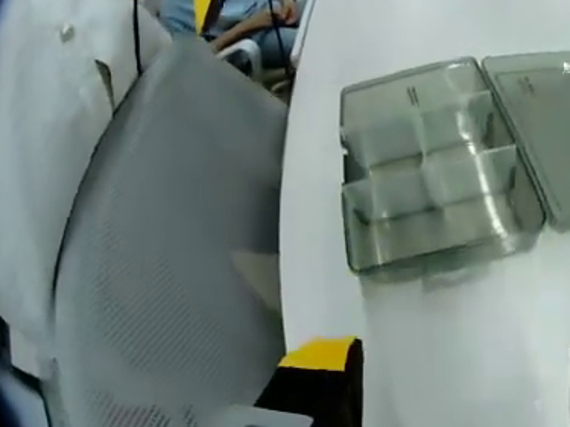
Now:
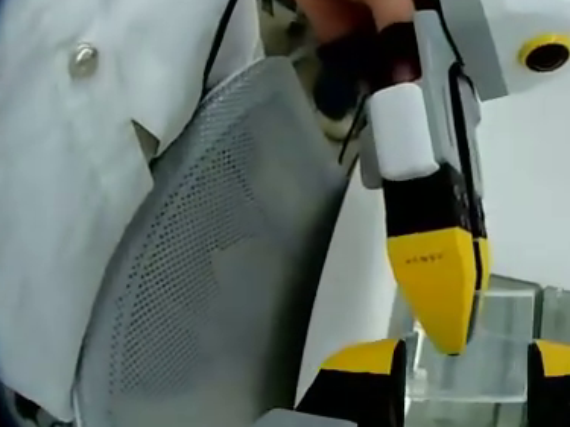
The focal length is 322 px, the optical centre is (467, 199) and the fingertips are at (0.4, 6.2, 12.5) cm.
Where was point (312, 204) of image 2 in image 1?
[266, 138]
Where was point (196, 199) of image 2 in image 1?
[147, 167]
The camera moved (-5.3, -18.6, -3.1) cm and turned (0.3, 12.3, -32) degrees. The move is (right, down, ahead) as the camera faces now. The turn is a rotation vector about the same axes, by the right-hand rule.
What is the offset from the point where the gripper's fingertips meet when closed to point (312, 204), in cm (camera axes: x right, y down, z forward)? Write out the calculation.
In image 1: (266, 138)
Lens distortion: too large to triangulate
Depth ≈ 26.5 cm
Right of the camera ≈ -13.9 cm
Down from the camera ≈ 0.4 cm
Offset = (right, down, depth) − fingertips = (-13.9, 0.4, 26.5) − (0.4, 6.2, 12.5) = (-14.3, -5.8, 14.0) cm
Between the fingers? no
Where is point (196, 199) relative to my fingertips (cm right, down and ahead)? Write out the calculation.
In image 1: (147, 167)
Lens distortion: too large to triangulate
Depth ≈ 14.1 cm
Right of the camera ≈ -16.1 cm
Down from the camera ≈ 0.0 cm
Offset = (right, down, depth) − fingertips = (-16.1, 0.0, 14.1) − (0.4, 6.2, 12.5) = (-16.5, -6.2, 1.6) cm
Between the fingers? no
